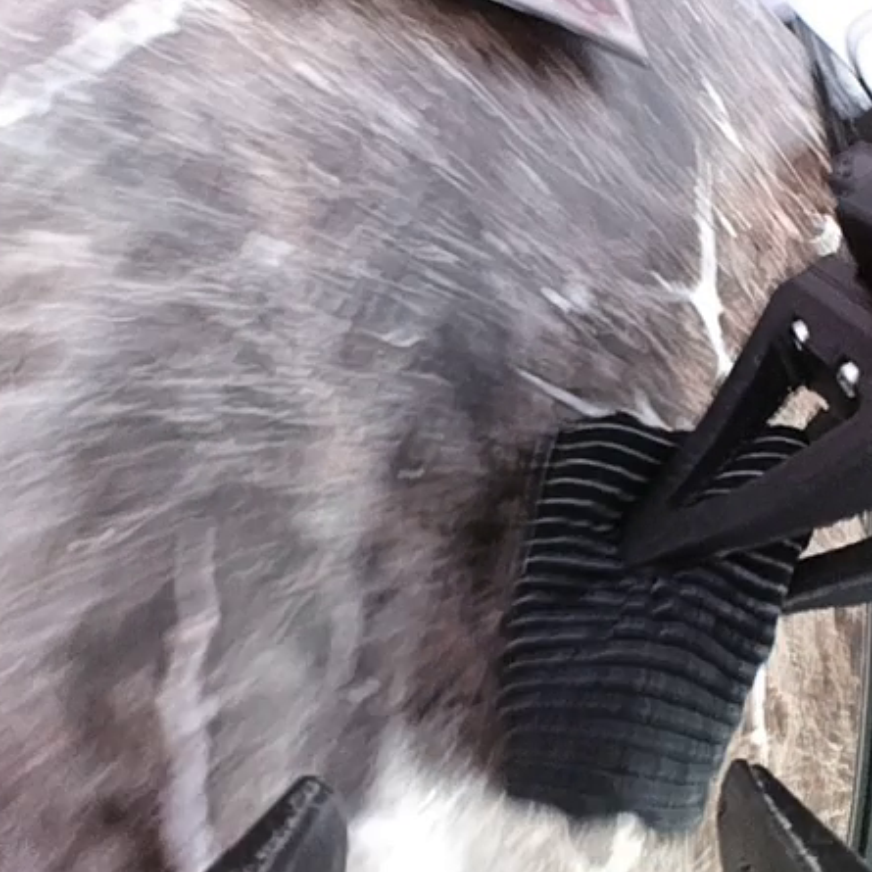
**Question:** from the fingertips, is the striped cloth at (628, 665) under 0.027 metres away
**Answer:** no

